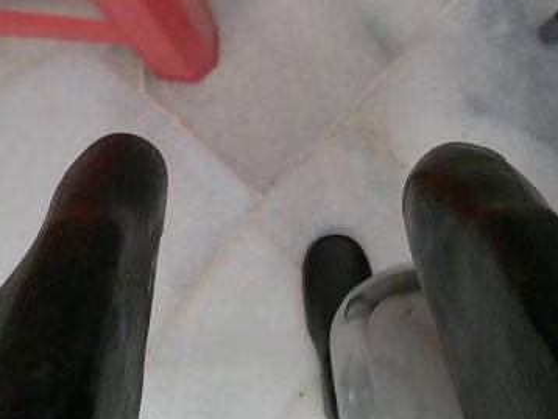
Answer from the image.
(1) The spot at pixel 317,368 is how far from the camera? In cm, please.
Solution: 65.3 cm, roughly.
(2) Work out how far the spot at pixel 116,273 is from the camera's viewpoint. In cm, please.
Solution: The depth is 6.7 cm.
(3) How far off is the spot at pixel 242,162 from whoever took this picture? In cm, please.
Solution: It's about 65.6 cm away.
